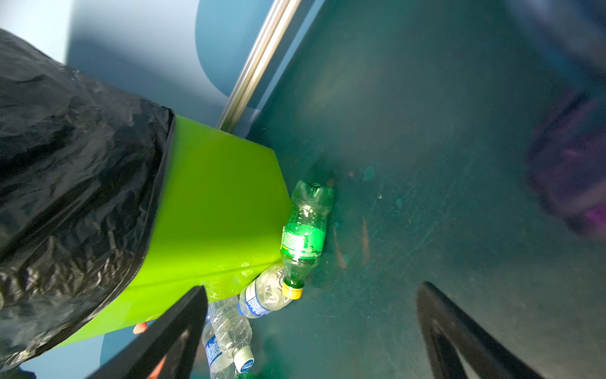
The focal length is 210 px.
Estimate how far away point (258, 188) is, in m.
0.36
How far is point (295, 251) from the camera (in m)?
0.29
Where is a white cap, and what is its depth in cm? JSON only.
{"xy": [243, 358], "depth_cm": 37.4}
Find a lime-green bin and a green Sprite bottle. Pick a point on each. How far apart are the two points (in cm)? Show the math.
Lime-green bin: pixel (222, 216), depth ≈ 28.3 cm
Green Sprite bottle: pixel (304, 233), depth ≈ 28.8 cm
Difference across the image ≈ 11.2 cm
Depth difference = 28.8 − 28.3 = 0.5 cm
Distance = √(difference across the image² + depth difference²) = √(11.2² + 0.5²) = 11.2 cm
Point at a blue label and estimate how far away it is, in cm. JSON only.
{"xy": [213, 351], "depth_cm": 41.7}
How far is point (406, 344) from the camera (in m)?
0.22
